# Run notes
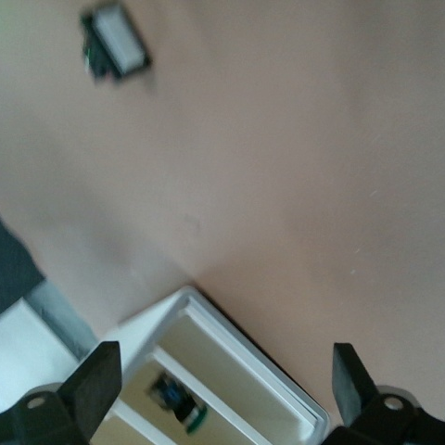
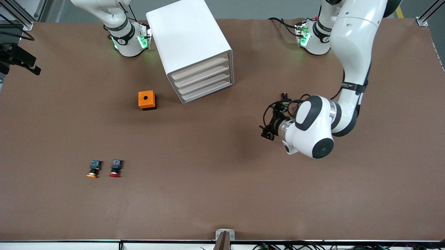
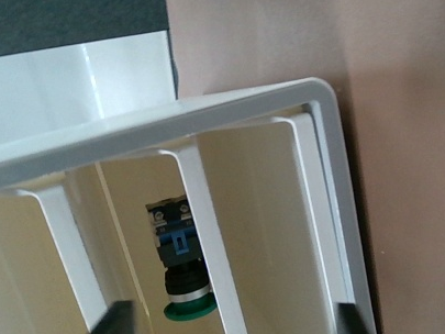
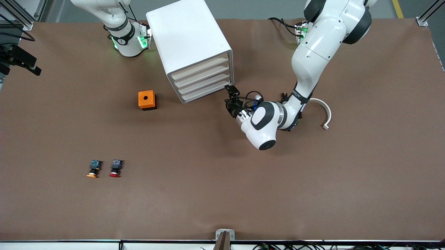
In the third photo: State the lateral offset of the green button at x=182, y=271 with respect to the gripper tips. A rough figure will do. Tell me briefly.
41 mm to the left.
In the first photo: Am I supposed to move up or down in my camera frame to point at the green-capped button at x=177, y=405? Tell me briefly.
Down.
